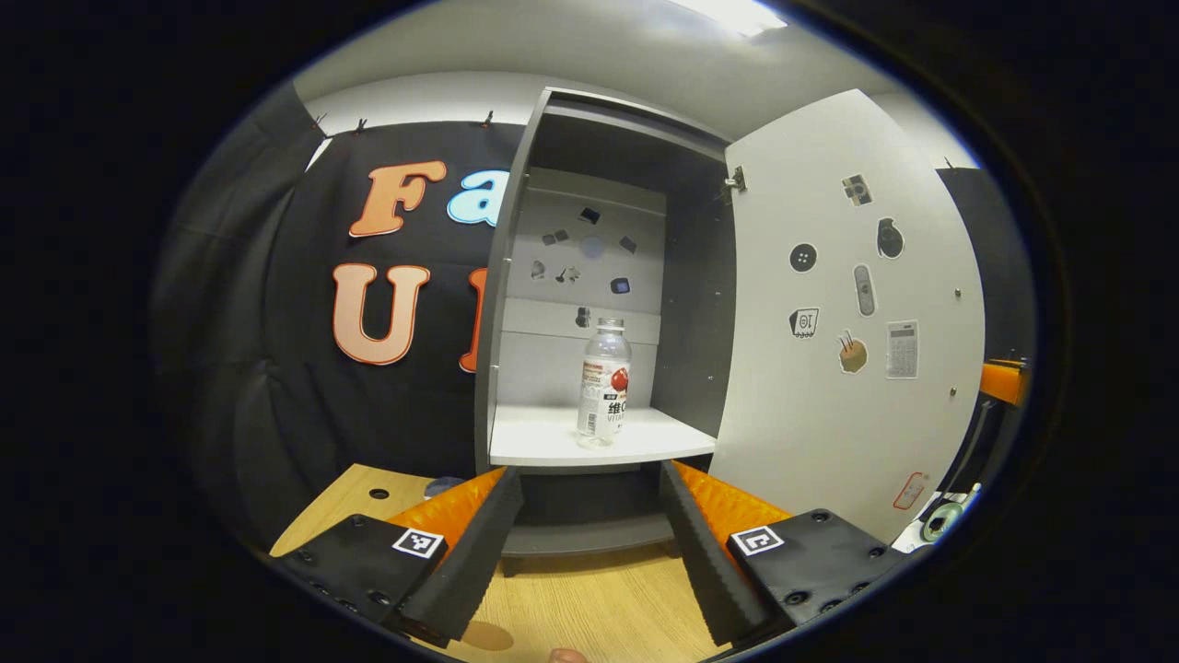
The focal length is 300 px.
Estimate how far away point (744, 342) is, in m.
0.403
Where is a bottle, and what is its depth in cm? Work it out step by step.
Position in the image: (608, 348)
Endpoints: (582, 381), (628, 385)
Size in pixels = √((628 - 582)² + (385 - 381)²) = 46 px
True size ≈ 6.2 cm
Distance from the camera = focal length · true size / size in pixels = 300 · 6.2 / 46 = 40.4 cm
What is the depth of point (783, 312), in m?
0.332
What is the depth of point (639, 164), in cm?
53.4
